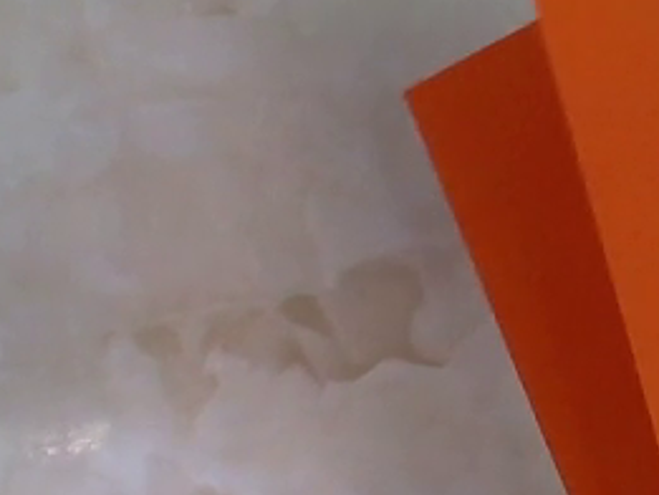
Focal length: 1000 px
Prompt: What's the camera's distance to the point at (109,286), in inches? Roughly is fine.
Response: 8

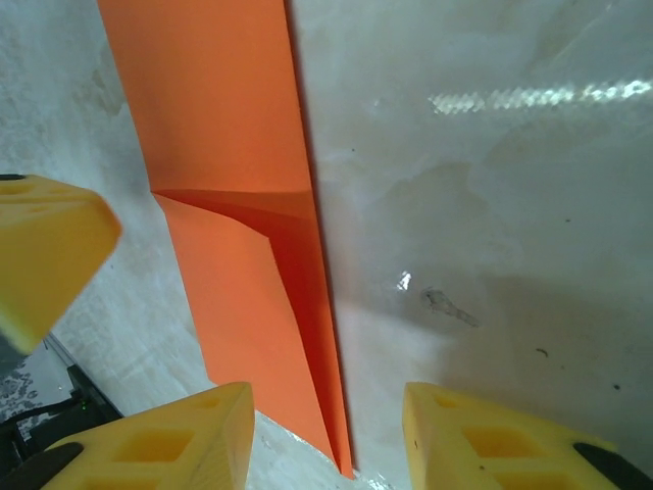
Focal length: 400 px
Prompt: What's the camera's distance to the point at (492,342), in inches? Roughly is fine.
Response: 3

